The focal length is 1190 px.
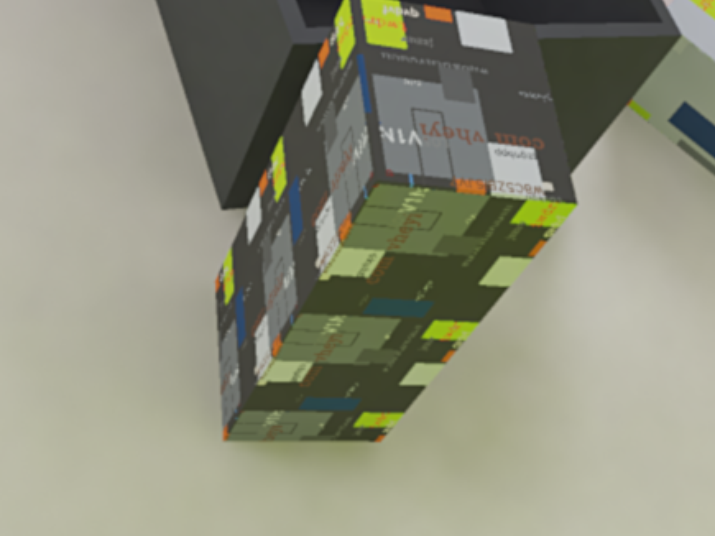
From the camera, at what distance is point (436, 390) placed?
551mm

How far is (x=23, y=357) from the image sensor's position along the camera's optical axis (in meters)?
0.498

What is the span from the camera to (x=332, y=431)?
1.676 ft

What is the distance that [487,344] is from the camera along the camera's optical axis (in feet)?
1.882

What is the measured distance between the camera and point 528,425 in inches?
21.94

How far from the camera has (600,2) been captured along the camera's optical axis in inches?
23.39

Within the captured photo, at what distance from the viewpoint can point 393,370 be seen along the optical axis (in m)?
0.466

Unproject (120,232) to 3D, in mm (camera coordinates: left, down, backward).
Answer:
(103, -16, -542)

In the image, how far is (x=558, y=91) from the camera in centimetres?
56.4

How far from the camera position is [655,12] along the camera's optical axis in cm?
55.7
